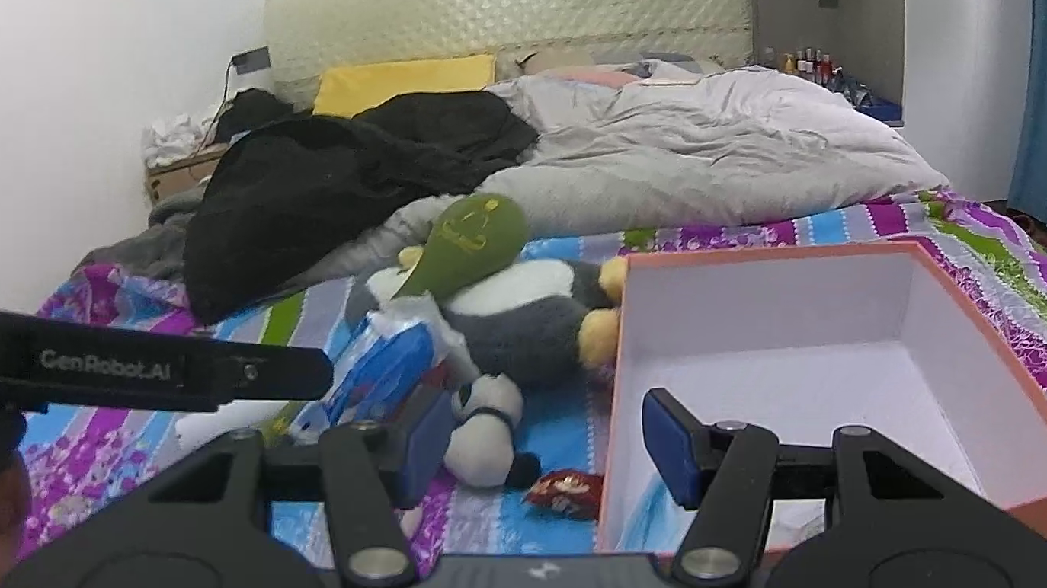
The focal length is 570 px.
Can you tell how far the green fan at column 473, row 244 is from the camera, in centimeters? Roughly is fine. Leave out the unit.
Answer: 55
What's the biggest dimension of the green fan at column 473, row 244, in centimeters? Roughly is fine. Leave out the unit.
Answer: 13
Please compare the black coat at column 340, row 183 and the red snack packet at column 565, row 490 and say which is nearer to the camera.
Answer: red snack packet
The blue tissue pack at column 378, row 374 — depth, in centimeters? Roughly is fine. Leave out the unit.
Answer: 45
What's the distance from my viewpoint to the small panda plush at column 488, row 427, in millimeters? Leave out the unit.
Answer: 447
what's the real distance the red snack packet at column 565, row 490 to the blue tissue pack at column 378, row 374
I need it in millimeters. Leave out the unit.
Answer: 179
